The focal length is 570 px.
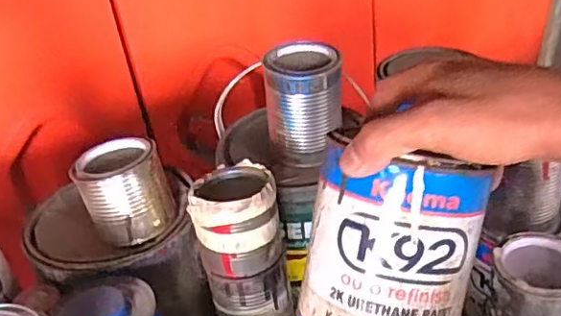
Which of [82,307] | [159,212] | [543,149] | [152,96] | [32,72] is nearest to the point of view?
[543,149]

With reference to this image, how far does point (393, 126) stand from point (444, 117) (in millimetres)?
25

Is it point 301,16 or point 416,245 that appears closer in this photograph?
point 416,245

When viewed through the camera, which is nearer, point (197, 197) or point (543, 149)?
point (543, 149)

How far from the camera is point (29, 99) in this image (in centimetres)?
87.6

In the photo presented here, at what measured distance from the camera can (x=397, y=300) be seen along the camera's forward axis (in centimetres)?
32.0

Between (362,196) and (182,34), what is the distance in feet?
2.31

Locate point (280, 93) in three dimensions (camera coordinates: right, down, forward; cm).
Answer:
(0.0, -5.9, 52.0)

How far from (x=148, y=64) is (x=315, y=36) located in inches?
12.60

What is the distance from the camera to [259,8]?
99.3cm

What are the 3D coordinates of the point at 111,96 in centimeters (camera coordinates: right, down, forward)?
(-27.6, -10.0, 92.7)

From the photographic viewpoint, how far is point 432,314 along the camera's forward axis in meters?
0.33

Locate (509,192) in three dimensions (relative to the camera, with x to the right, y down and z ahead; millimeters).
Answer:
(211, 32, 519)

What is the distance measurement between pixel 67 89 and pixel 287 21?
1.297 feet

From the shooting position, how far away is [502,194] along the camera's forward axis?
0.52 m

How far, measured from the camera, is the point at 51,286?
0.47 metres

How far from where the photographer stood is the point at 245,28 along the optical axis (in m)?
1.00

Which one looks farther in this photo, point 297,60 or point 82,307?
point 297,60

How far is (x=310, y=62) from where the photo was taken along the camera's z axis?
541 mm

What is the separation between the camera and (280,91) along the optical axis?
519mm

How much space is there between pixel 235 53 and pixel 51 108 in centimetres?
32.1

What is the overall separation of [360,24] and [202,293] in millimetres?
729

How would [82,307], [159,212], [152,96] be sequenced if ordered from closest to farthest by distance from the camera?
[82,307] < [159,212] < [152,96]
